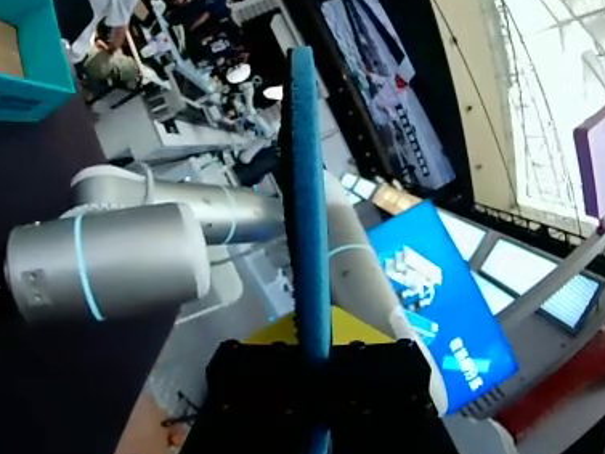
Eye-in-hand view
* **the spot at (512, 119) distance from lens (m):** 5.1
* **range to the spot at (137, 414) (m):** 1.5
* **spatial distance the spot at (371, 108) to the spot at (84, 411) (m):** 7.0
* **the spot at (538, 106) → the spot at (103, 243) length (m):** 6.2
* **depth at the spot at (371, 108) (m):** 6.6
* **the spot at (538, 106) behind the spot at (103, 243) (depth) (m):** 4.2
* **camera depth of the spot at (371, 0) (m):** 5.8
